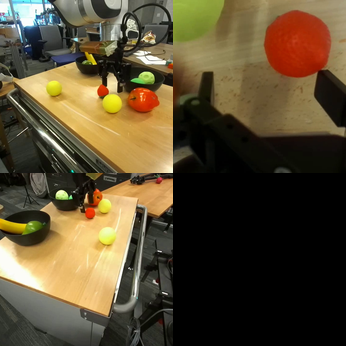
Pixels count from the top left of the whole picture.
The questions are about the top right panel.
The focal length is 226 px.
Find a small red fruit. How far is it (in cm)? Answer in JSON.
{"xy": [298, 44], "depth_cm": 13.4}
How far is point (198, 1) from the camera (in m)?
0.13
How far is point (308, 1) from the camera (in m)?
0.17
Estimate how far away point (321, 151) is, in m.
0.08
